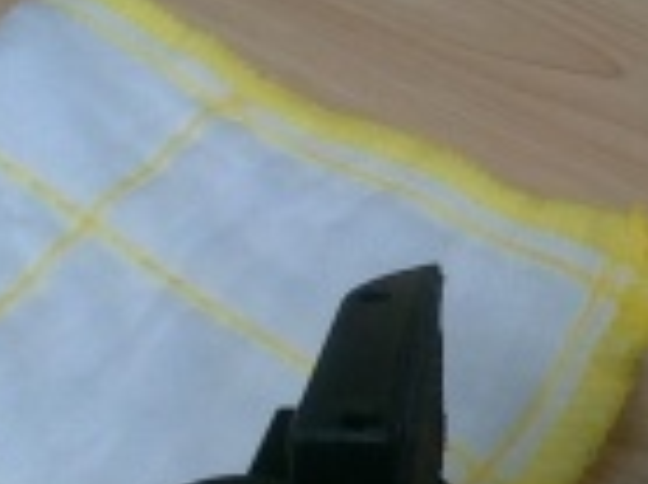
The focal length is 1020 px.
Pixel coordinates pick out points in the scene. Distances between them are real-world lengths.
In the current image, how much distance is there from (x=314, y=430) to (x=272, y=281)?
104mm

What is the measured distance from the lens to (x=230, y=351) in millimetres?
170

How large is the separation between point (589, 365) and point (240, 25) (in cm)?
11.0

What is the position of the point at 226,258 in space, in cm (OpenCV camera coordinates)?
(-1.6, 0.3, 18.2)

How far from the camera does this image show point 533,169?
189mm

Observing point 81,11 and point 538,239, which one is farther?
point 81,11

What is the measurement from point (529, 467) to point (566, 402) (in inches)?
0.49

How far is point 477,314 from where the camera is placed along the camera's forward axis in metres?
0.163

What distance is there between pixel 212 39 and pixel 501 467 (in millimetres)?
108

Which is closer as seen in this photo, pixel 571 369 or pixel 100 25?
pixel 571 369

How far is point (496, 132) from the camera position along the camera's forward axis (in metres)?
0.196

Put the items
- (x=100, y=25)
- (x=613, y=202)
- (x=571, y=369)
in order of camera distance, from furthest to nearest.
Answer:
(x=100, y=25) → (x=613, y=202) → (x=571, y=369)

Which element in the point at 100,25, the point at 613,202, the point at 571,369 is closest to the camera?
the point at 571,369

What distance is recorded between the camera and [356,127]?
194mm

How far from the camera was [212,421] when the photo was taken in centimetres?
16.1

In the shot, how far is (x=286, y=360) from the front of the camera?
0.167 m

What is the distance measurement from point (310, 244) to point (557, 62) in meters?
0.067

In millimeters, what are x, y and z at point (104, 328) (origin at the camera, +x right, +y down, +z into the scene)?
(-36, 15, 176)

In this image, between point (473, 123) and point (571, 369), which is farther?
point (473, 123)

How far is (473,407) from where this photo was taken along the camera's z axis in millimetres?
151

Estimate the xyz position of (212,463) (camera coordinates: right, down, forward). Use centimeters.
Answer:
(-1.6, 3.4, 15.6)

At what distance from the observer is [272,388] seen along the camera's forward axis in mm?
164

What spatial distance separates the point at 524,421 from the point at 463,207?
4.5 cm
